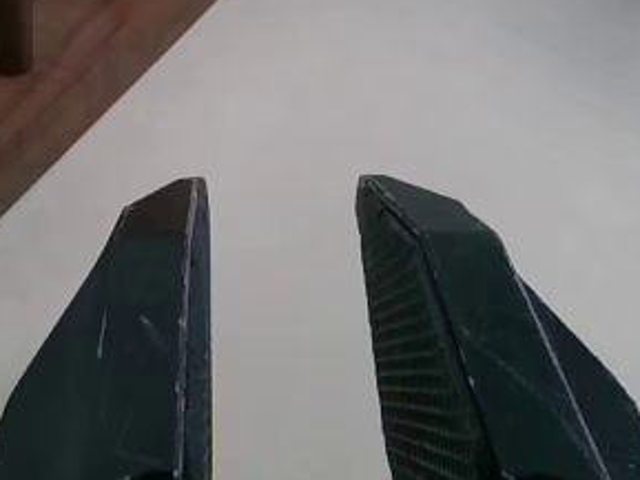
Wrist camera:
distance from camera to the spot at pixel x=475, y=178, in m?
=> 0.202 metres
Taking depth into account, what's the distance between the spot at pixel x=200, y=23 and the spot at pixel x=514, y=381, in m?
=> 0.167 metres
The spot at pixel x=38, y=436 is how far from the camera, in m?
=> 0.064 metres
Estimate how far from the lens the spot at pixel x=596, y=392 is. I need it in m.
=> 0.072 metres
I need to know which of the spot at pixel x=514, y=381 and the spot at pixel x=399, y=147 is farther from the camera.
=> the spot at pixel x=399, y=147
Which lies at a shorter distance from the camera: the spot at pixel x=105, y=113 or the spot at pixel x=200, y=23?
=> the spot at pixel x=105, y=113
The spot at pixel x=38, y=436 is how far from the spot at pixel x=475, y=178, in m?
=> 0.151 metres
